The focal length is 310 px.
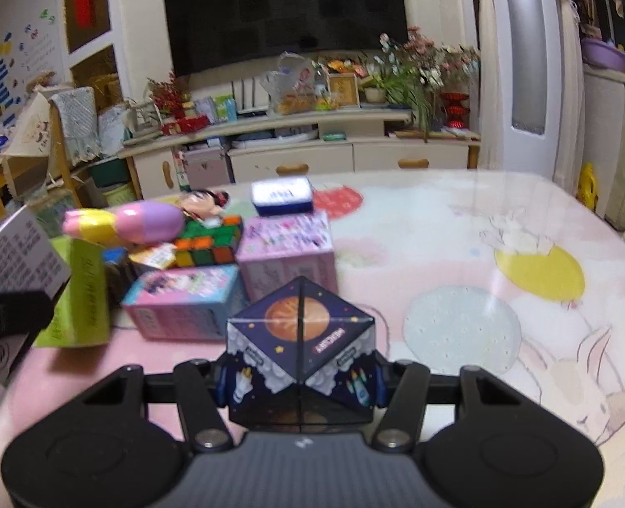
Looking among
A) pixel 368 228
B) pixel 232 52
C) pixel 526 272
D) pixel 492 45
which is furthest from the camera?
pixel 232 52

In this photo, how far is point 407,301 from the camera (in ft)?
0.676

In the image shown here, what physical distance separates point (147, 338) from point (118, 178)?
5.070ft

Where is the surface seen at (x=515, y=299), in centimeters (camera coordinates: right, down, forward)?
(15.3, 3.1, 19.3)

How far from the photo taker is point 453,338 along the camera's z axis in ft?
0.566

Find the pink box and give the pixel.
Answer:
[11, 254]

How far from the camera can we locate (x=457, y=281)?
218mm

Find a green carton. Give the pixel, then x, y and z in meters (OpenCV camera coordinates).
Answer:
(82,291), at (-0.164, 0.024, 0.174)

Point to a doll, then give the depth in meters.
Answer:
[204, 202], 0.312 meters

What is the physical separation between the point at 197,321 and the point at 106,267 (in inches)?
4.18

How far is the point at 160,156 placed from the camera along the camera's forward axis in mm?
1254

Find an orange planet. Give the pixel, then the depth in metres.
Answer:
(301, 328), 0.100 metres

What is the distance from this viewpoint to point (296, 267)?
0.645 ft

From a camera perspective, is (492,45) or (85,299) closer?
(85,299)

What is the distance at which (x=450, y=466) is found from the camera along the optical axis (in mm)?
42

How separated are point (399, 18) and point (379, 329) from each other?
1.488 meters

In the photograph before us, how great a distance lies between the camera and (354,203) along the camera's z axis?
1.170ft

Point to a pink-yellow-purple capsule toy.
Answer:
[127, 225]

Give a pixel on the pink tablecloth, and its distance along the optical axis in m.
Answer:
[449, 254], 0.249 m

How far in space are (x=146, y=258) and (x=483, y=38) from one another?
1387mm

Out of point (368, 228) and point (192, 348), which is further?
point (368, 228)

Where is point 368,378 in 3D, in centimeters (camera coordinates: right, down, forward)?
(1.9, 4.1, 9.6)

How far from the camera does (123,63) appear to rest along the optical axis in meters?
1.227
